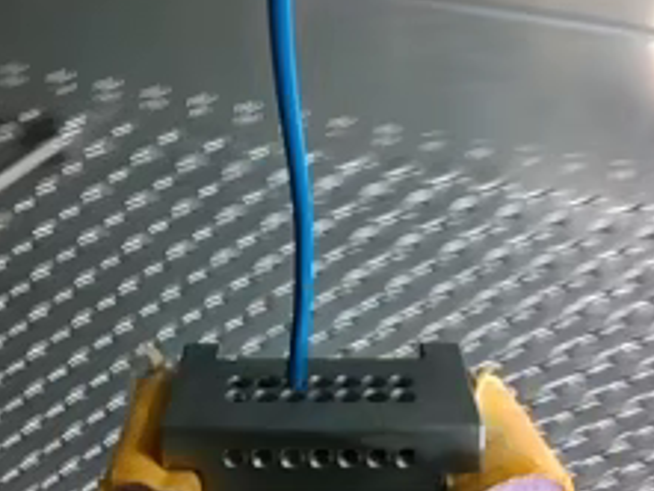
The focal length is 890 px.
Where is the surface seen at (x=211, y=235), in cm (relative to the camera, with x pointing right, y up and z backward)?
(-5.2, 0.5, -39.6)

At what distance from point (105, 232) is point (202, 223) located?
44mm

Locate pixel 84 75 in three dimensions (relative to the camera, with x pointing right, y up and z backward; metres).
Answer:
(-0.101, 0.071, -0.374)

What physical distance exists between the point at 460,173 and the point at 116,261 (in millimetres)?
158

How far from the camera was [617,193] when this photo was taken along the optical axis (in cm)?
38.4

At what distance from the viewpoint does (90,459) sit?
434 mm

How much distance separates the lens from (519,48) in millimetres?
365

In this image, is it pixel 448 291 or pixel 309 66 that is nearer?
pixel 309 66

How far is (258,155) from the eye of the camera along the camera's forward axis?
383mm

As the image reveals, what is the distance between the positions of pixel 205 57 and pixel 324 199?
3.05 inches

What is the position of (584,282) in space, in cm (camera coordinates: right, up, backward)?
(11.4, -1.7, -39.7)

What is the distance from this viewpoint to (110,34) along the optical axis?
0.368 m

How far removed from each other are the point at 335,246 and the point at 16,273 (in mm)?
146

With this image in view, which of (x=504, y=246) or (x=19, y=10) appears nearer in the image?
(x=19, y=10)

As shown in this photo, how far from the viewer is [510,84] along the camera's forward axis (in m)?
0.370

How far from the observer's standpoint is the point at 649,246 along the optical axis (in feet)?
1.282

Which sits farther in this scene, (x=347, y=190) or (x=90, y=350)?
(x=90, y=350)

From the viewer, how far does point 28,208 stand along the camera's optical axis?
0.395 metres

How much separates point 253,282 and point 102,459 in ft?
0.403

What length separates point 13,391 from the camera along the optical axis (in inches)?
16.65

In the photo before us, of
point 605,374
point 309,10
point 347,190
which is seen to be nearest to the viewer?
point 309,10

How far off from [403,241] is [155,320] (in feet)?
0.394

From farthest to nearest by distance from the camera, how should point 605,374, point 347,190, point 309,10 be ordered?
point 605,374
point 347,190
point 309,10
